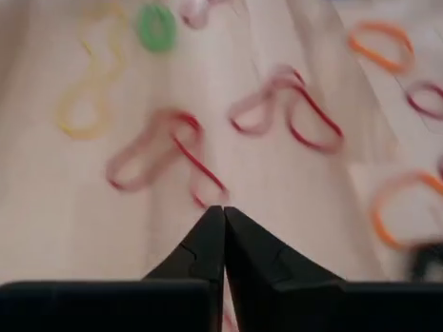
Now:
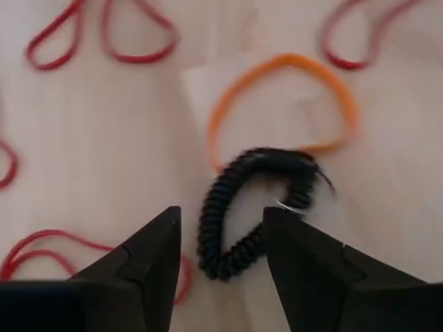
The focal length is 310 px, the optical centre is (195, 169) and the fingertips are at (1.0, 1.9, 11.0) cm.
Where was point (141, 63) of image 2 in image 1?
[317, 150]
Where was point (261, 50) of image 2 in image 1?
[401, 165]
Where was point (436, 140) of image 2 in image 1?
out of view
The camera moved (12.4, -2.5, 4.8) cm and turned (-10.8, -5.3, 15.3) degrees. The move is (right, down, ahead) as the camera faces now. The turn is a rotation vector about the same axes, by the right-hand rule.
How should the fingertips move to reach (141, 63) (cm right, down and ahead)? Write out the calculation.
In image 1: (317, 150)
Lens distortion: small
Without the rotation = (317, 150) rotated by (10.8, 5.3, -15.3) degrees = (339, 50)
Disparity in x = 339 - 141 = 198 px
Pixels from centre = 339 - 195 = 144 px
Depth = (focal length * move right - pixels from centre * move ahead) / disparity = (310 * 12.4 - 144 * 4.8) / 198 = (3844 - 691.2) / 198 = 3152.8 / 198 = 15.9 cm
Right of the camera = (x - centre x) * depth / focal length = (141 - 195) * 15.9 / 310 = -2.8 cm
Down from the camera = (y - centre y) * depth / focal length = (63 - 169) * 15.9 / 310 = -5.4 cm
From the fingertips = (right, down, depth) - fingertips = (-2.8, -5.4, 15.9) - (1.0, 1.9, 11.0) = (-3.8, -7.3, 4.9) cm
Between the fingers? no
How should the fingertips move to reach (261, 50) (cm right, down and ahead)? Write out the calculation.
In image 1: (401, 165)
Lens distortion: small
Without the rotation = (401, 165) rotated by (10.8, 5.3, -15.3) degrees = (437, 39)
Disparity in x = 437 - 261 = 176 px
Pixels from centre = 437 - 195 = 242 px
Depth = (focal length * move right - pixels from centre * move ahead) / disparity = (310 * 12.4 - 242 * 4.8) / 176 = (3844 - 1161.6) / 176 = 2682.4 / 176 = 15.2 cm
Right of the camera = (x - centre x) * depth / focal length = (261 - 195) * 15.2 / 310 = 3.2 cm
Down from the camera = (y - centre y) * depth / focal length = (50 - 169) * 15.2 / 310 = -5.8 cm
From the fingertips = (right, down, depth) - fingertips = (3.2, -5.8, 15.2) - (1.0, 1.9, 11.0) = (2.2, -7.7, 4.2) cm
Between the fingers? no
